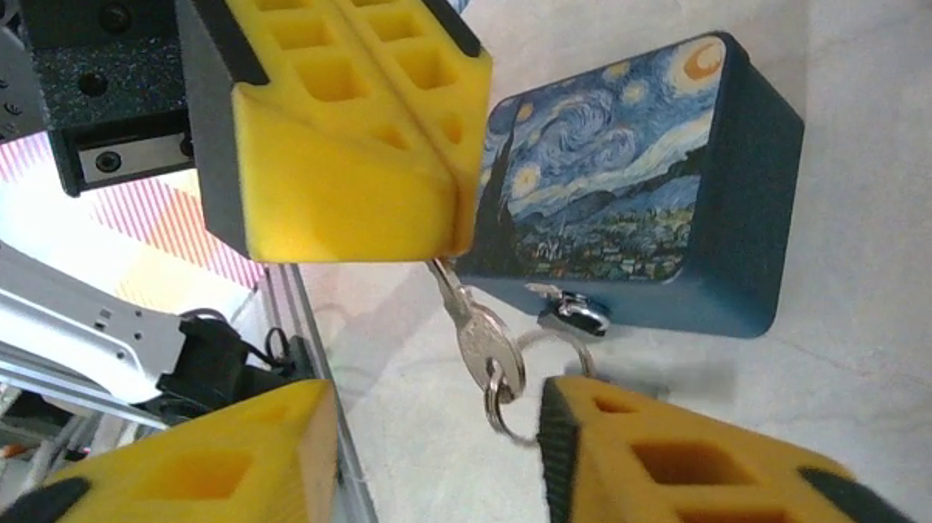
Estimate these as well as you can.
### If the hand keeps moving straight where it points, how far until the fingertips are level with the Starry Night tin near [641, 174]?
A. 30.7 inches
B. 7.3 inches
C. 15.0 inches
B

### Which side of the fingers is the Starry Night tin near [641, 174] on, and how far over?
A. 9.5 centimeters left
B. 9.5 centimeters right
B

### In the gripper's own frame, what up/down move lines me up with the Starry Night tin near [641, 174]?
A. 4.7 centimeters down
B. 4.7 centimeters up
A

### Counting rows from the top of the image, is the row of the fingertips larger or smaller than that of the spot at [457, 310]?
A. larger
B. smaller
A

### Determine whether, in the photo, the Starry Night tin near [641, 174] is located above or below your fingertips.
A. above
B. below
A

